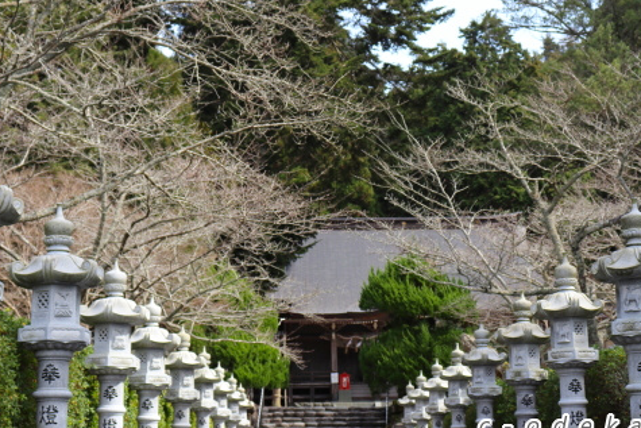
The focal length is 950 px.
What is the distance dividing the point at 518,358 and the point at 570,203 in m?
9.43

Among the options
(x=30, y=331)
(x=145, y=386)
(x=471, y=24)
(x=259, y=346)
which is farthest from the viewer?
(x=471, y=24)

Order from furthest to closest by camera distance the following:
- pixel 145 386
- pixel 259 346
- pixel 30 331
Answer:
pixel 259 346, pixel 145 386, pixel 30 331

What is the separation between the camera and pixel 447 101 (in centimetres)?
3395

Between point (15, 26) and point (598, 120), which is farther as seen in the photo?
point (598, 120)

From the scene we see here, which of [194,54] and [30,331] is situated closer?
[30,331]

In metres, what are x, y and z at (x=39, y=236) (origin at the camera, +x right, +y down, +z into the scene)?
(-5.58, 0.45, 19.23)

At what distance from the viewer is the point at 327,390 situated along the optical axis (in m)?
33.8

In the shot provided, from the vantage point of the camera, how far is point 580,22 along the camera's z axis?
35.0 metres

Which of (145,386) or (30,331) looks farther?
(145,386)

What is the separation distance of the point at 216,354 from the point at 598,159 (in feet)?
44.0

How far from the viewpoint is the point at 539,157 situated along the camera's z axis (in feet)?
60.1

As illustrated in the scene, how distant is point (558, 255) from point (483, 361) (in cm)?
360

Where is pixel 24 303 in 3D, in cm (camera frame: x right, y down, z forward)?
(-560, 168, 1838)

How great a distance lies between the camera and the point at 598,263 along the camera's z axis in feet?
30.9

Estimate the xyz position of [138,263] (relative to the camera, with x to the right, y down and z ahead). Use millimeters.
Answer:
(-3325, 908, 17607)

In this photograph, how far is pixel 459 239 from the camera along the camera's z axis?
31.8m

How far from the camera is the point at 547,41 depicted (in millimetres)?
38229

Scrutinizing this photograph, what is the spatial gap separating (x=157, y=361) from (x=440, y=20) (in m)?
21.5

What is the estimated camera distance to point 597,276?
9.53m

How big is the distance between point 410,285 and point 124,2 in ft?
45.4

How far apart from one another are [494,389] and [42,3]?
27.7 feet

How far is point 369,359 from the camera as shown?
1086 inches
